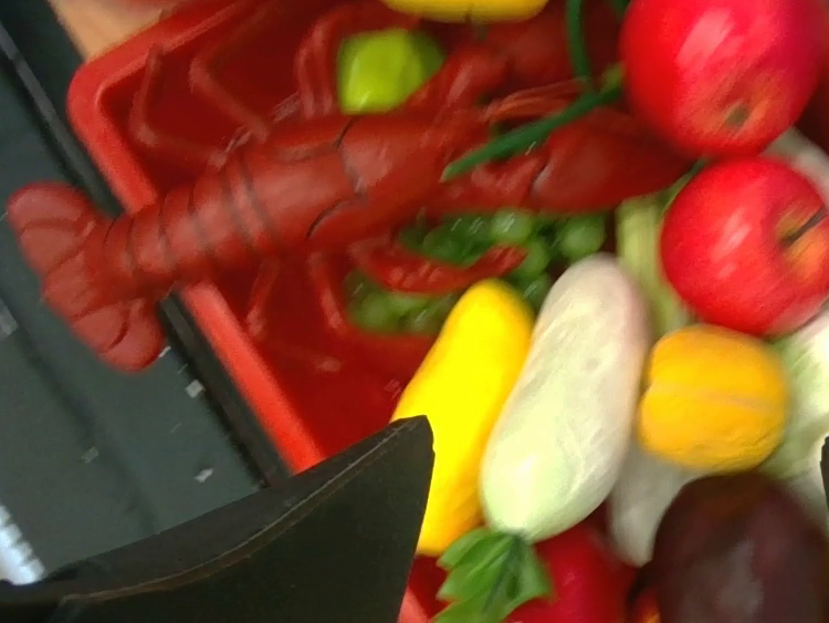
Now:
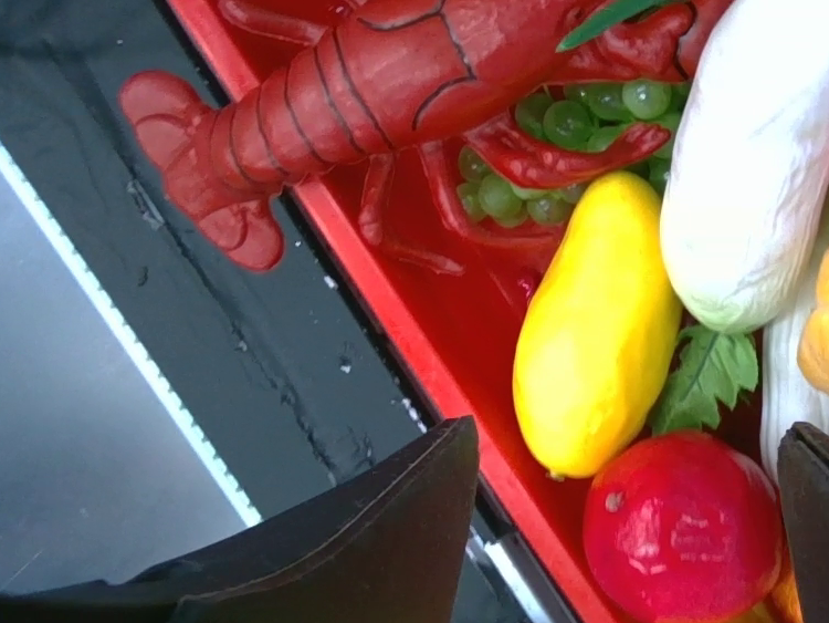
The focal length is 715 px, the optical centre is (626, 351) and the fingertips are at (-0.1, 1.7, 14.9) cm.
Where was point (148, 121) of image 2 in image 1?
[34, 228]
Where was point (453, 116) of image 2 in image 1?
[343, 229]
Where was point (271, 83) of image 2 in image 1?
[173, 198]
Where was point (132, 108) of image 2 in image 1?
[19, 216]
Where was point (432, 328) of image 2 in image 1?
[308, 417]
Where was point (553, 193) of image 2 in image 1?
[428, 305]
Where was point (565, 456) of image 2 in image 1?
[427, 532]
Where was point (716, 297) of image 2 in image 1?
[570, 378]
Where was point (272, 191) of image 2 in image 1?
[160, 293]
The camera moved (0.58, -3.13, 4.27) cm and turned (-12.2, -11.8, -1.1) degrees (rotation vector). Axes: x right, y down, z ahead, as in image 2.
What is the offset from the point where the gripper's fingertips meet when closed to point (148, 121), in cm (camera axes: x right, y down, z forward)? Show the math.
Same point in image 1: (34, 228)
Lens distortion: small
Without the rotation = (34, 228) rotated by (12.2, 11.8, 1.1) degrees = (227, 81)
Parallax in x = 227 - 148 = 79 px
Pixels from centre = 227 - 626 = -399 px
Depth = (focal length * move right - pixels from centre * move ahead) / parallax = (715 * 0.58 - (-399) * 4.27) / 79 = (414.7 - (-1703.73)) / 79 = 2118.43 / 79 = 26.8 cm
Right of the camera ≈ -18.1 cm
Down from the camera ≈ -8.8 cm
From the fingertips = (right, down, depth) - fingertips = (-18.1, -8.8, 26.8) - (-0.1, 1.7, 14.9) = (-18.0, -10.5, 11.9) cm
Would closing now pinch that exact spot? no
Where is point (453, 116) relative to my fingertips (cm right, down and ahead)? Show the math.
Same point in image 1: (343, 229)
Lens distortion: small
Without the rotation = (343, 229) rotated by (12.2, 11.8, 1.1) degrees = (495, 72)
Parallax in y = 72 - 116 = -44 px
Pixels from centre = 72 - 351 = -279 px
Depth = (focal length * move down - pixels from centre * move ahead) / parallax = (715 * (-3.13) - (-279) * 4.27) / (-44) = (-2237.95 - (-1191.33)) / (-44) = -1046.62 / (-44) = 23.8 cm
Right of the camera = (x - centre x) * depth / focal length = (453 - 626) * 23.8 / 715 = -5.8 cm
Down from the camera = (y - centre y) * depth / focal length = (116 - 351) * 23.8 / 715 = -7.8 cm
From the fingertips = (right, down, depth) - fingertips = (-5.8, -7.8, 23.8) - (-0.1, 1.7, 14.9) = (-5.7, -9.5, 8.9) cm
Would closing now pinch that exact spot? no
